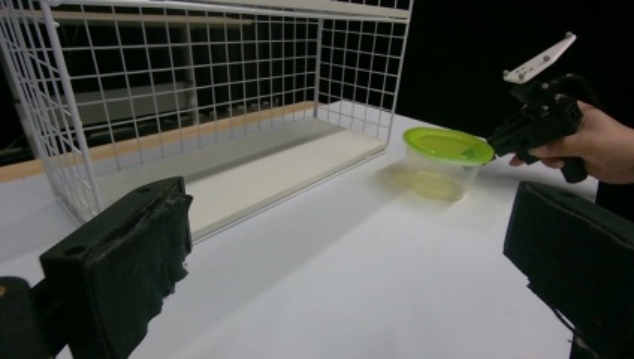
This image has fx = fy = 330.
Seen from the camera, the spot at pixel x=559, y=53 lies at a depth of 356 millimetres.
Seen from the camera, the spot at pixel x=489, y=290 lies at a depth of 264 millimetres.
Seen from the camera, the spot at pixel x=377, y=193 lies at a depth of 393 millimetres.
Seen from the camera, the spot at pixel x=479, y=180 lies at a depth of 446 millimetres.
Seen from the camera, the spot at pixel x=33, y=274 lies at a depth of 244 millimetres.
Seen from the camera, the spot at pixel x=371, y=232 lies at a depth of 323 millimetres.
